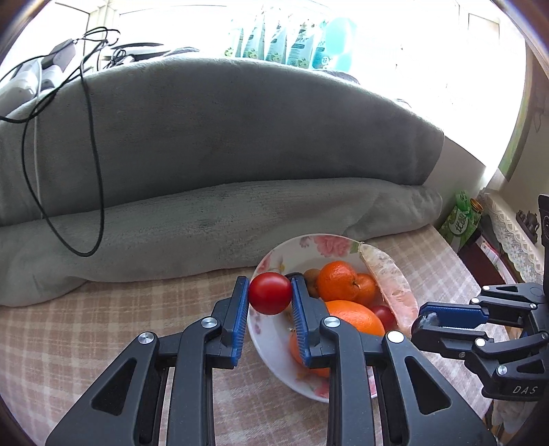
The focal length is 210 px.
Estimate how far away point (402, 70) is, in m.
0.864
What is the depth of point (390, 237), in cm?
30.9
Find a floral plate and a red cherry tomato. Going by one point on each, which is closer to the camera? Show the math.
Floral plate: pixel (275, 336), depth: about 15.6 cm
Red cherry tomato: pixel (270, 292), depth: about 10.9 cm
Compare the depths: 10.9 < 15.6
Answer: red cherry tomato
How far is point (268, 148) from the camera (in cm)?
20.3
